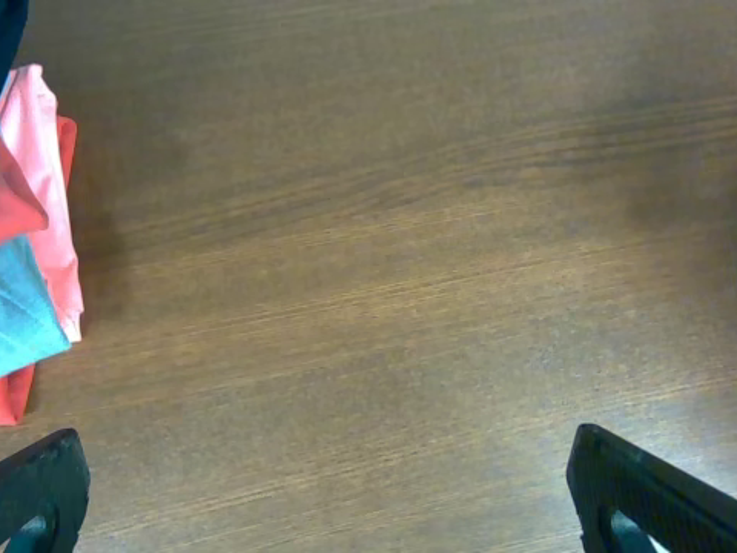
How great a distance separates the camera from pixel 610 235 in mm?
366

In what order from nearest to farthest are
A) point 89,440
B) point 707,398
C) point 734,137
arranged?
point 89,440, point 707,398, point 734,137

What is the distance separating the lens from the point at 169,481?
29.7 cm

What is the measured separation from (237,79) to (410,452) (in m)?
0.304

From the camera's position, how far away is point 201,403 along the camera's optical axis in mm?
312

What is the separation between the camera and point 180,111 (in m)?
0.374

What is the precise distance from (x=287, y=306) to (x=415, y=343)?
0.290 ft

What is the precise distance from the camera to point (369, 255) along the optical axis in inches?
13.75

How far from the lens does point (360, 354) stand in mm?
329

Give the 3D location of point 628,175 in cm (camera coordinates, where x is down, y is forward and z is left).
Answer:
(-7.4, 38.1, -19.1)

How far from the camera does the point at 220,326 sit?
1.073 feet

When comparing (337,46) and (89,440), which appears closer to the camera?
(89,440)

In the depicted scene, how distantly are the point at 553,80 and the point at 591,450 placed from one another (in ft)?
1.237

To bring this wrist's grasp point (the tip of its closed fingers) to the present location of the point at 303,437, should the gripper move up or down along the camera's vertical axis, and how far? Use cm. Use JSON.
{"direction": "down", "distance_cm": 6.7}

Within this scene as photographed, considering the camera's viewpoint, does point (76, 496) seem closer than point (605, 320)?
Yes

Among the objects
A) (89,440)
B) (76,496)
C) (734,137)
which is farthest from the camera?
(734,137)

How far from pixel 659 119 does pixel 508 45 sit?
0.129 metres

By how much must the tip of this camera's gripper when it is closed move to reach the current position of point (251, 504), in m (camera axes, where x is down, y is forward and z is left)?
(0.104, 0.202, 0.063)

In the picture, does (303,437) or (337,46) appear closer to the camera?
(303,437)

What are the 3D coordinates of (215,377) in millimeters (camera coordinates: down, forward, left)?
(65, 317, 100)

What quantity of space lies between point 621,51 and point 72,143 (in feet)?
1.428

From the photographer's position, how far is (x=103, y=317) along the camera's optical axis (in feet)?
1.060

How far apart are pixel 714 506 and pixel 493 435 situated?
26.5 centimetres

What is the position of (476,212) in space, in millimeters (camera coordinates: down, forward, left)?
(-46, 364, -77)

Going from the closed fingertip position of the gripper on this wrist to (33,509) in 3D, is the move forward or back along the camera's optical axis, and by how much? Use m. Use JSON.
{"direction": "back", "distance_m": 0.020}

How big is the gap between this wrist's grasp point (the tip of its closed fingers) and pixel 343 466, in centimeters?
22.8

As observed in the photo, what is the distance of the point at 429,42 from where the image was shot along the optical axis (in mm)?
407
